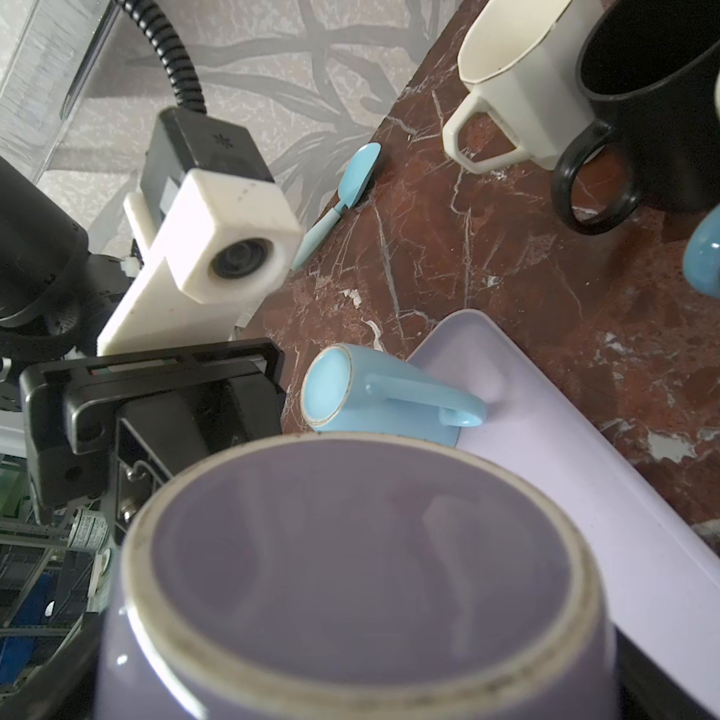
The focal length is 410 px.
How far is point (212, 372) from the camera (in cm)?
16.0
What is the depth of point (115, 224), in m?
0.631
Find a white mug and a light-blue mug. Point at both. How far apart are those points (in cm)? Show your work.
White mug: pixel (545, 121), depth ≈ 27.6 cm
Light-blue mug: pixel (369, 393), depth ≈ 26.6 cm
Gap across the image ≈ 21.2 cm
Depth gap = 27.6 - 26.6 = 1.0 cm
Distance = √(gap across the image² + depth gap²) = √(21.2² + 1.0²) = 21.2 cm
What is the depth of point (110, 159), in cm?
58.2
